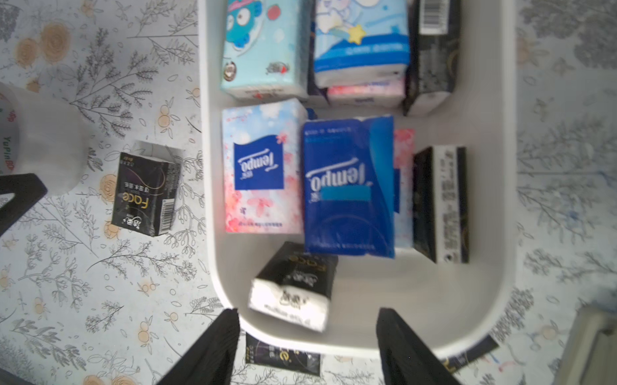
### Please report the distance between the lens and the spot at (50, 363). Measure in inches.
Roughly 9.7 inches from the viewpoint.

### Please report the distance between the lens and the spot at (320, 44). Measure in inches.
Roughly 4.9 inches from the viewpoint.

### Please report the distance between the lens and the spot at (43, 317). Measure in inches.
Roughly 9.7 inches from the viewpoint.

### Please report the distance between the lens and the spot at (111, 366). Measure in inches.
Roughly 9.1 inches from the viewpoint.

